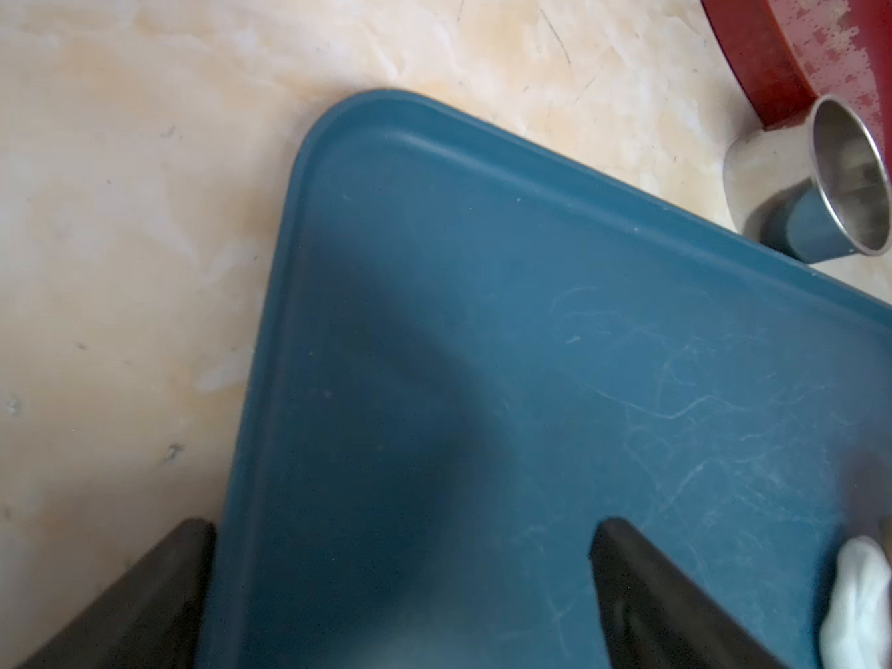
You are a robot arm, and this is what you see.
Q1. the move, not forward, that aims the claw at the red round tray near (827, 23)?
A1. That's 29.0 cm to the right and 10.4 cm up.

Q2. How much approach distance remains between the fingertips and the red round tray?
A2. About 28.6 cm along the axis.

